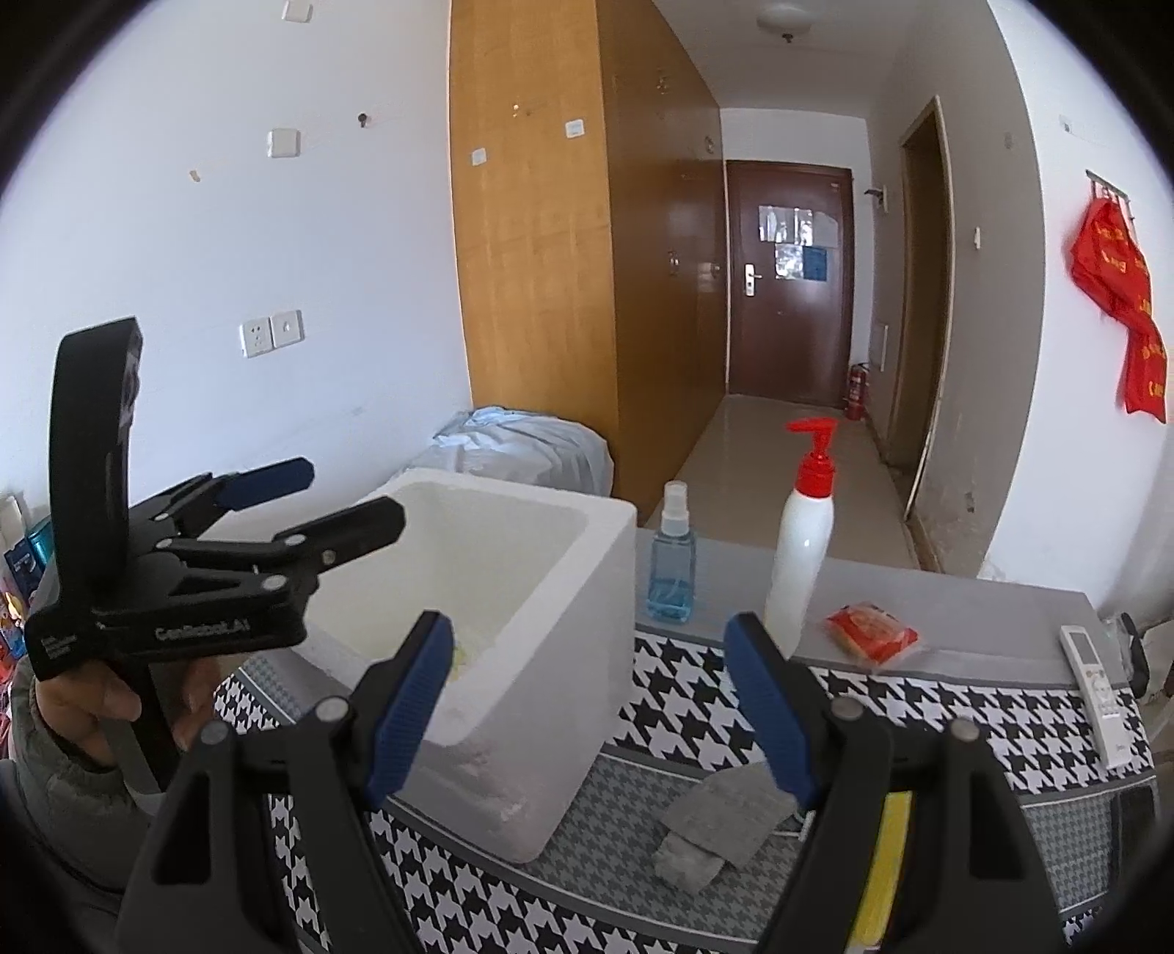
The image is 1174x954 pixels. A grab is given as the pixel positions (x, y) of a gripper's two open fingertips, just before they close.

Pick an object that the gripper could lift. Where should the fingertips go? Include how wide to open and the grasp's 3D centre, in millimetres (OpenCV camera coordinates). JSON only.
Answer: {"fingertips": [[642, 519], [709, 522]], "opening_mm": 55, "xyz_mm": [71, 18, 359]}

